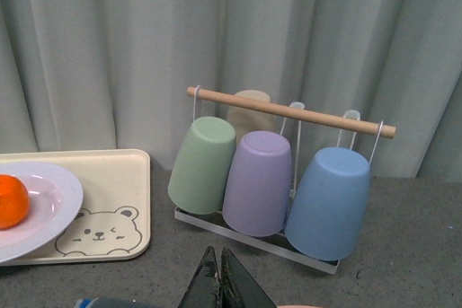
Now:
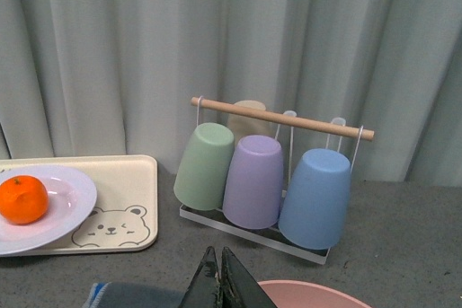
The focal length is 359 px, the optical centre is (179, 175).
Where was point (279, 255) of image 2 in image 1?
[284, 263]
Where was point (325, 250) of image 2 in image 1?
[337, 260]
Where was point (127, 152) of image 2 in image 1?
[117, 145]
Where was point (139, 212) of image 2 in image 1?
[130, 214]
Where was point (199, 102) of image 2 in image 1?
[195, 93]
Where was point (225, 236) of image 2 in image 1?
[224, 241]
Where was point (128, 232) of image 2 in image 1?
[117, 237]
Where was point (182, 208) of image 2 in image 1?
[176, 210]
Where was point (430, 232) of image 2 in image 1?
[449, 235]
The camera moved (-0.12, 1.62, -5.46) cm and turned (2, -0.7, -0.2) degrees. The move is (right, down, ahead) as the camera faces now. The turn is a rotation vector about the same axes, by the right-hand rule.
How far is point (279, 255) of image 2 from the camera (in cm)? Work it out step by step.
Match in image 1: (284, 263)
Lens distortion: small
Corrected for the turn = (284, 263) rotated by (-2, 0.7, 0.2) degrees = (289, 277)
Parallax in y = 277 - 255 = 22 px
Pixels from centre = 277 - 175 = 102 px
Depth = (focal length * move down - pixels from centre * move ahead) / parallax = (359 * 1.62 - 102 * (-5.46)) / 22 = (581.58 - (-556.92)) / 22 = 1138.5 / 22 = 51.8 cm
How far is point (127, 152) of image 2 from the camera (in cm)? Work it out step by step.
Match in image 1: (117, 145)
Lens distortion: small
Corrected for the turn = (117, 145) rotated by (-2, 0.7, 0.2) degrees = (122, 157)
Parallax in x = 122 - 127 = -5 px, too small to triangulate
Depth ~ 73.7 cm
